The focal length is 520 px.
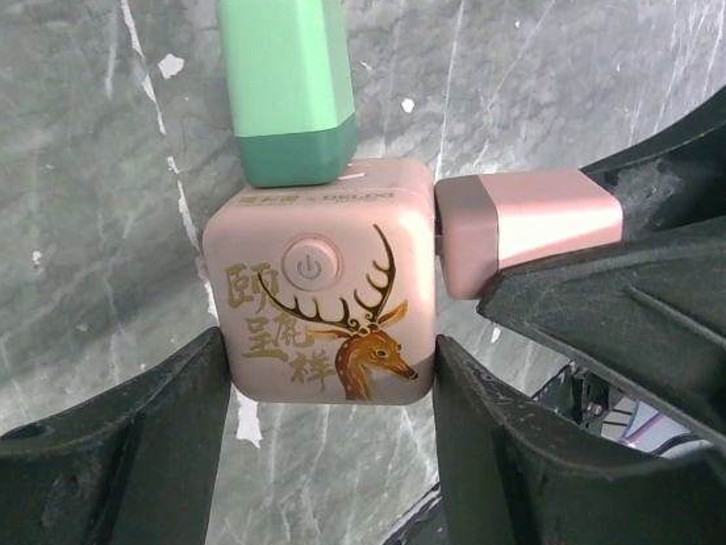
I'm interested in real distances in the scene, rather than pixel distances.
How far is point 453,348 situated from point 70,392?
0.405ft

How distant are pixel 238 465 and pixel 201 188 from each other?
11.5 centimetres

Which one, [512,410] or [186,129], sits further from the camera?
[186,129]

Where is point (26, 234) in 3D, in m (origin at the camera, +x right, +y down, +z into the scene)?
(-0.098, -0.011, 0.148)

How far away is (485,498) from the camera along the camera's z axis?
8.5cm

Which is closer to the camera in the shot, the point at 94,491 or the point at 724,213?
the point at 94,491

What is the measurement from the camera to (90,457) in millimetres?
66

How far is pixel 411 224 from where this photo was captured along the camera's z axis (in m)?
0.117

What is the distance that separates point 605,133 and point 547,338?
299 mm

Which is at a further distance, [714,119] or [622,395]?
[622,395]

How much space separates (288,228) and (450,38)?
17.8cm

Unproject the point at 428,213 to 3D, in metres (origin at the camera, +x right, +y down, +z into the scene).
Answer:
(0.015, -0.014, 0.123)

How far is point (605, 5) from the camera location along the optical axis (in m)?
0.347

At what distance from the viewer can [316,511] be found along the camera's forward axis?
250 millimetres

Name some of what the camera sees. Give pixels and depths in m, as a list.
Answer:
- pink socket cube [317, 300]: 0.124 m

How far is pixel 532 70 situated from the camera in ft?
0.993

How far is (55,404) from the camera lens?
0.161 m

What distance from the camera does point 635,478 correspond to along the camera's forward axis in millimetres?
43
